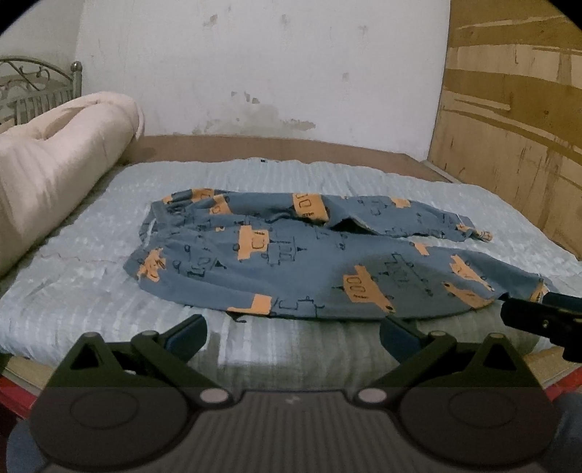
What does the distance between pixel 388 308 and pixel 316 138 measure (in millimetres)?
1397

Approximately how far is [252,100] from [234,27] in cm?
46.9

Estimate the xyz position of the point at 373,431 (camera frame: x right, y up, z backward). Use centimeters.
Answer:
(1.6, -3.7, -4.5)

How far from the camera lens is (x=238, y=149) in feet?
3.56

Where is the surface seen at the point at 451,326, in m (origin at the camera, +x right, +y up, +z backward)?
(0.151, -0.072, -0.221)

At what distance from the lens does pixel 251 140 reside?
127.8cm

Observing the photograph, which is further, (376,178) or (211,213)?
(376,178)

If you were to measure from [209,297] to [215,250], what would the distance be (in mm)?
90

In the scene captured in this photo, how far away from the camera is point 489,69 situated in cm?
80.9

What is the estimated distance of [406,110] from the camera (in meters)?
1.35

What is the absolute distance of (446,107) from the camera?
1.23 m

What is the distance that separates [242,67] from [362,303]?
1457 mm

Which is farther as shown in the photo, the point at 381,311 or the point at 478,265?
the point at 478,265

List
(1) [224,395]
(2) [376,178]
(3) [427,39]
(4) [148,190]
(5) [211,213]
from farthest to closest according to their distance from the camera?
(3) [427,39]
(2) [376,178]
(4) [148,190]
(5) [211,213]
(1) [224,395]

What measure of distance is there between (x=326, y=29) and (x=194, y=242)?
4.802 ft

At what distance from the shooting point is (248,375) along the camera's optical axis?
0.568 ft

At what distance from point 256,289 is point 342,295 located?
0.09 metres

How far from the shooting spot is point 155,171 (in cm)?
59.7

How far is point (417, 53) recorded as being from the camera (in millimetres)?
1147

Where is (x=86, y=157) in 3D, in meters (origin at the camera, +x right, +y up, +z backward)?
(-0.420, 0.192, -0.401)

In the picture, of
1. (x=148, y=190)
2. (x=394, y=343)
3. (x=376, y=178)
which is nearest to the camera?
(x=394, y=343)

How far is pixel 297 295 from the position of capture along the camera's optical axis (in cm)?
25.9

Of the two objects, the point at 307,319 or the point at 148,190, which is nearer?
the point at 307,319
